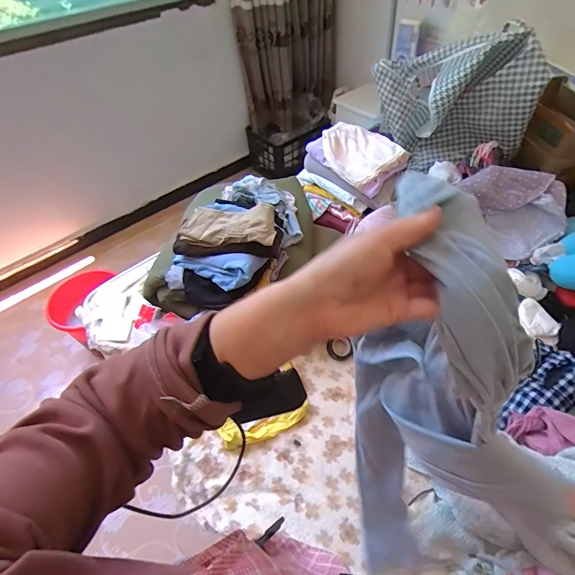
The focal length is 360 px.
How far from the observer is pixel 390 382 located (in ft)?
1.636

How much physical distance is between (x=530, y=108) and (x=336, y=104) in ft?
3.927

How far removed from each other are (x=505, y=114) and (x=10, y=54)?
1.487 m

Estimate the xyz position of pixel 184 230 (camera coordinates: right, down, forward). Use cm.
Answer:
(-26.0, -14.3, 91.1)

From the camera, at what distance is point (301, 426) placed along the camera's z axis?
2.835ft

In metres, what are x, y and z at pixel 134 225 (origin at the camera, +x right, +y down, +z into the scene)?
(-0.820, -0.334, 1.935)

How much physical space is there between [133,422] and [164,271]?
0.738 m

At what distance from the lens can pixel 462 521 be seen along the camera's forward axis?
683 millimetres

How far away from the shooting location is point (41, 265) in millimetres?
1740

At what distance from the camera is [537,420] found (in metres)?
0.724

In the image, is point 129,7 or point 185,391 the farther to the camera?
point 129,7

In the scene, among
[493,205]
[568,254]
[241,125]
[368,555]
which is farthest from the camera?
[241,125]

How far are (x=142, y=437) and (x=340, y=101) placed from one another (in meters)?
2.126

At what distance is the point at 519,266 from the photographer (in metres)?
1.085

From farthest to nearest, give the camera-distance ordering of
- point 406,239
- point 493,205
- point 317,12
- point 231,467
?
1. point 317,12
2. point 493,205
3. point 231,467
4. point 406,239

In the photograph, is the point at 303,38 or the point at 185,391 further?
the point at 303,38

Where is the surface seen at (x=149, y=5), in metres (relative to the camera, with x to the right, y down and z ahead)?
(-0.545, -1.112, 1.427)

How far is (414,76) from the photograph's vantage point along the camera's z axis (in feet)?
4.044

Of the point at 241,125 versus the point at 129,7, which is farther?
the point at 241,125

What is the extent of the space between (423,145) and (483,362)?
4.049 feet

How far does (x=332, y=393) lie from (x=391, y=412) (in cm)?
45.0

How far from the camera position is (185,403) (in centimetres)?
27.5

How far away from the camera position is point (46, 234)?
1.700 metres
